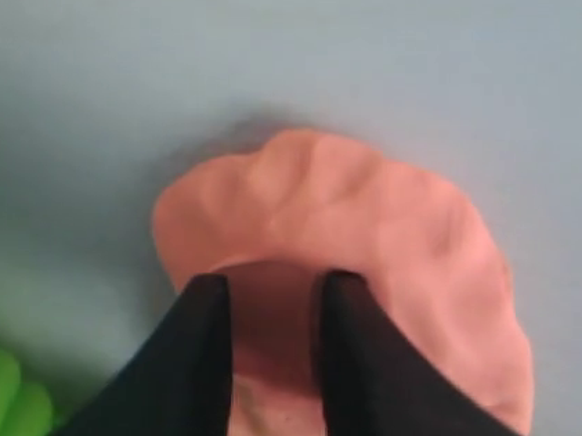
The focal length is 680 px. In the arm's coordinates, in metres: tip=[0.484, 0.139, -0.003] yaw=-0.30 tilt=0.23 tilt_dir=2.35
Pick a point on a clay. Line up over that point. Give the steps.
Clay: pixel (304, 206)
Where the gripper would land: (279, 326)
Error right in the picture ≈ 0.003 m
Error up in the picture ≈ 0.023 m
Picture right, in the arm's axes = (cos(yaw), sin(yaw)) = (cos(-0.30), sin(-0.30)) = (0.955, -0.296)
Picture up, in the arm's axes = (-sin(yaw), cos(yaw)) = (0.296, 0.955)
Move = error right * picture right + error up * picture up = 0.003 * (0.955, -0.296) + 0.023 * (0.296, 0.955) = (0.010, 0.021) m
New position = tip + move = (0.484, 0.139) + (0.010, 0.021) = (0.494, 0.160) m
Length of the move = sqrt(0.010^2 + 0.021^2) = 0.023 m
Lined up already (within 0.02 m)? 0.023 >= 0.02, so no
